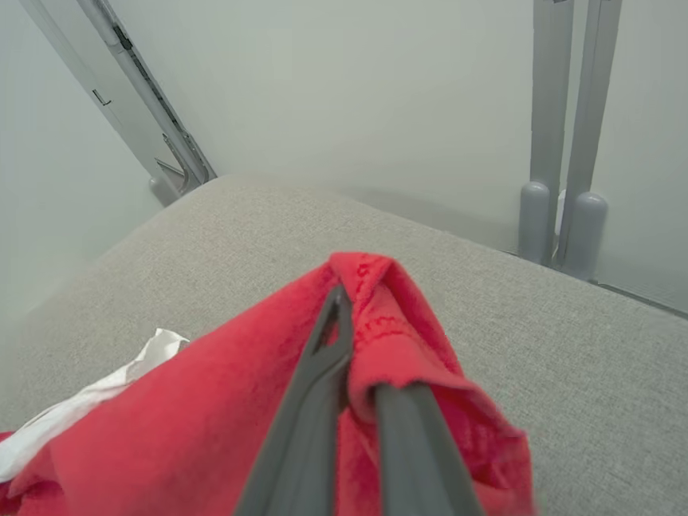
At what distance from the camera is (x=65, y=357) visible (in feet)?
1.223

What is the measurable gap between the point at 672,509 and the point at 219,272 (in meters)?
0.377

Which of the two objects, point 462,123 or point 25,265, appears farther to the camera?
point 25,265

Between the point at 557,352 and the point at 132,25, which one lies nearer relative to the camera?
the point at 557,352

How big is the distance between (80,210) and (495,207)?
0.866 metres

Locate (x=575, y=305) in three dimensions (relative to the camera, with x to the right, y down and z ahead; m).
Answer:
(0.173, 0.036, 0.291)

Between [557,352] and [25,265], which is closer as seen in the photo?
[557,352]

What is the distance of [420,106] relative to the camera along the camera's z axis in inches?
22.88

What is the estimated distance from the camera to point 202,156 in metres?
1.175

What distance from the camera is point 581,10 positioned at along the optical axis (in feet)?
1.262

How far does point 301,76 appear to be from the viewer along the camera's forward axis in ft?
2.287

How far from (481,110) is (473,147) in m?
0.059

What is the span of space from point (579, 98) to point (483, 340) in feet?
1.088

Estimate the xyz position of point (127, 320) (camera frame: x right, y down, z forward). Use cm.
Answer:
(-21.4, 6.2, 38.5)

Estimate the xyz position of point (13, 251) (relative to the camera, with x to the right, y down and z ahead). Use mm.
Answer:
(-689, -13, 800)

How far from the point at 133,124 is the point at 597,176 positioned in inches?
43.36

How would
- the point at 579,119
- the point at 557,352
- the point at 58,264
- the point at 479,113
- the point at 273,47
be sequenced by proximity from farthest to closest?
the point at 58,264, the point at 273,47, the point at 479,113, the point at 579,119, the point at 557,352

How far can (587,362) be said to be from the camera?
0.254 meters

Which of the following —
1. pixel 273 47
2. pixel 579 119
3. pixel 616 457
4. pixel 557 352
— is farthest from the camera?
pixel 273 47

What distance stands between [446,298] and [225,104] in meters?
0.800

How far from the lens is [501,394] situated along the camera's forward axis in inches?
9.70

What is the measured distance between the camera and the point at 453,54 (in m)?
0.499

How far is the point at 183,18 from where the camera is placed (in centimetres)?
79.5
